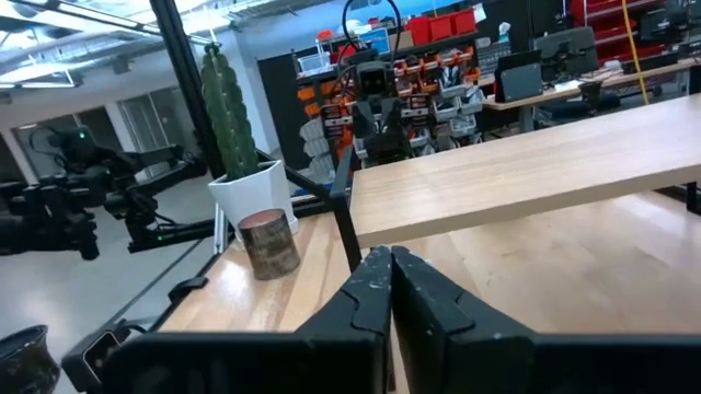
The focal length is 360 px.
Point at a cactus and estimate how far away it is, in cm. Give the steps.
Pixel: (220, 83)
Edges: (208, 45), (245, 175)
Apparent size = √((245 - 208)² + (175 - 45)²) = 135 px
True size ≈ 23.5 cm
Depth = focal length · true size / apparent size = 360 · 23.5 / 135 = 62.7 cm
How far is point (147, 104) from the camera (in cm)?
467.5
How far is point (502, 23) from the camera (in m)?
4.104
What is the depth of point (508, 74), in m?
2.154
